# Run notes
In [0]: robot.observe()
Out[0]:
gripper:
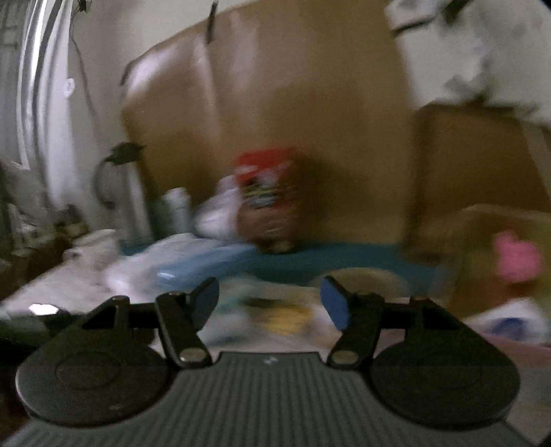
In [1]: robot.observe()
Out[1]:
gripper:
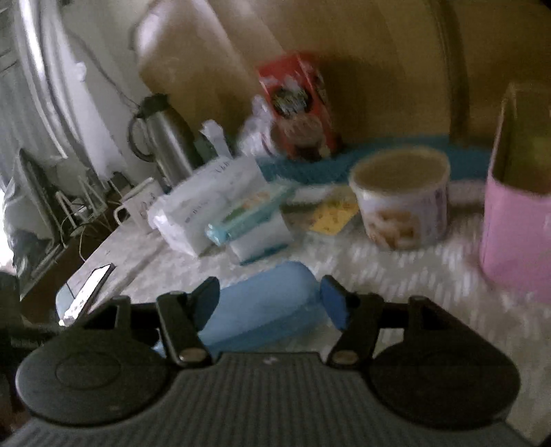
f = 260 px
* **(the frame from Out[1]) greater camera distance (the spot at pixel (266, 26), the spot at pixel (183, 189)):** The spot at pixel (266, 26).
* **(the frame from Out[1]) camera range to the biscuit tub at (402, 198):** 15 cm.
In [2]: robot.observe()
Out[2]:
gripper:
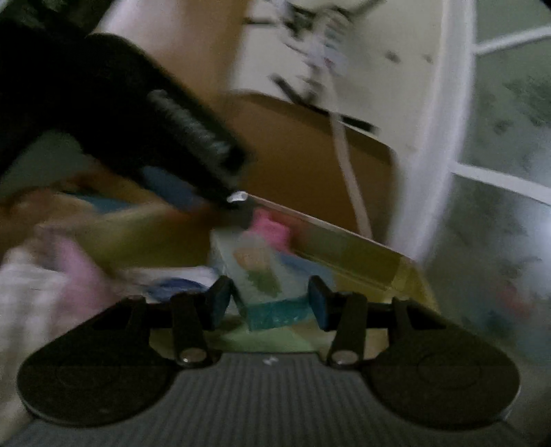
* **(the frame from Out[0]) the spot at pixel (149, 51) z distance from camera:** 53 cm.
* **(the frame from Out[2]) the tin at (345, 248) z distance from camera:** 35 cm.
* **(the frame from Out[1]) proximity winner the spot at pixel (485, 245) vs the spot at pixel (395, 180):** The spot at pixel (485, 245).
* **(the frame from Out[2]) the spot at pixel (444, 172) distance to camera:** 39 cm.
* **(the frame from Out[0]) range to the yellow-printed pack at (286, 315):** 26 cm.
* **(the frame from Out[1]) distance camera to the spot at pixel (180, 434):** 3 cm.
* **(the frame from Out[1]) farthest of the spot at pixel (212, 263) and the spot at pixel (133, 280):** The spot at pixel (133, 280).
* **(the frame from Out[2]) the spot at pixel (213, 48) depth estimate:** 39 cm.
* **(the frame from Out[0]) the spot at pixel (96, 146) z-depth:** 68 cm.
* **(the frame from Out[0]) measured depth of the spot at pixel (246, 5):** 40 cm.
